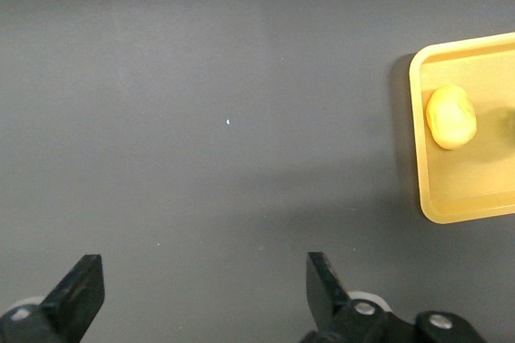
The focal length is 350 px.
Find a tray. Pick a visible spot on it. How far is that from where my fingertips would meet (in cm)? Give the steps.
Where the fingertips would meet: pixel (205, 276), depth ≈ 16.4 cm
Tray: pixel (466, 182), depth ≈ 53.8 cm
Ahead = object depth - fingertip depth = 53.8 - 16.4 = 37.4 cm
Right of the fingertips ≈ 37.8 cm
Down from the fingertips ≈ -0.2 cm
Straight-line distance = √(ahead² + right² + down²) = √(37.4² + 37.8² + (-0.2)²) = 53.2 cm
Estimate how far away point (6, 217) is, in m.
0.538
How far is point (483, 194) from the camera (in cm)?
54.1
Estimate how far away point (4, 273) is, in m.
0.549
